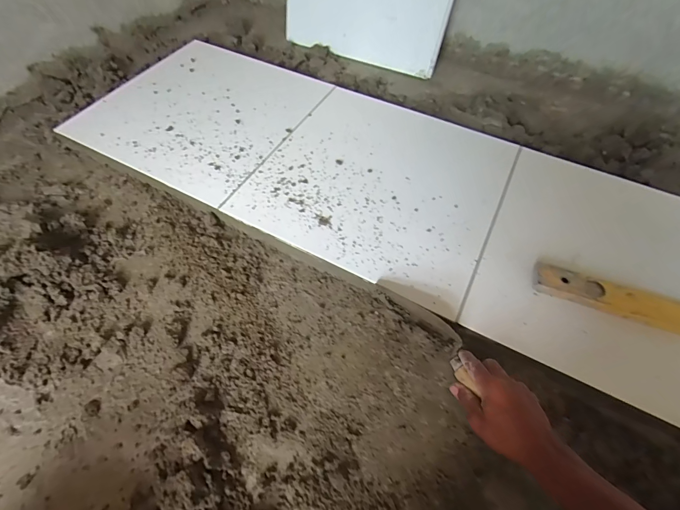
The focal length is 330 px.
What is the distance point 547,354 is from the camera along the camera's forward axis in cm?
54.0

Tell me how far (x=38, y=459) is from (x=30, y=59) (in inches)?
36.43

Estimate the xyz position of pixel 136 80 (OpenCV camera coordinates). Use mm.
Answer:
(-543, -464, 880)

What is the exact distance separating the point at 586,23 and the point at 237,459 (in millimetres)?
1252

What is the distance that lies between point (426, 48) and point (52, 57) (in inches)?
39.49

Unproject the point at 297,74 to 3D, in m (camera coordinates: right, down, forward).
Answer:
(-0.117, -0.499, 0.911)

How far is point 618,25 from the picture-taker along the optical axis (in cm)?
83.4

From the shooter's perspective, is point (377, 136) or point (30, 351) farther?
point (377, 136)

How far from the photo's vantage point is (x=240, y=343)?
555 mm

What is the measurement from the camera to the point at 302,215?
65.6 cm

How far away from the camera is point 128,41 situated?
1.006 meters

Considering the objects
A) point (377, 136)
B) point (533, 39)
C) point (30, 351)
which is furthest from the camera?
point (533, 39)

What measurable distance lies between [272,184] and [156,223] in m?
0.255

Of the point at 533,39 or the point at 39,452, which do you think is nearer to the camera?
the point at 39,452

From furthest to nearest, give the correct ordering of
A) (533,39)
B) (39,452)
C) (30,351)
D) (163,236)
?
(533,39)
(163,236)
(30,351)
(39,452)

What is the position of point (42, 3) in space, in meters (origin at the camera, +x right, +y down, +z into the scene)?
(-0.720, -0.609, 0.800)

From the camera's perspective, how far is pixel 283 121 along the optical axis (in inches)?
31.69

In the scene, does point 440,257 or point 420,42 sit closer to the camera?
point 440,257

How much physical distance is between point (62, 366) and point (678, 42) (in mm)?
1435

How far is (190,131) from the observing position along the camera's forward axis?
0.777 metres

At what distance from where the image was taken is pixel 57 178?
74.7 cm

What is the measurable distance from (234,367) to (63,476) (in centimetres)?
25.8

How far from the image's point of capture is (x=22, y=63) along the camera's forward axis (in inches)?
32.35
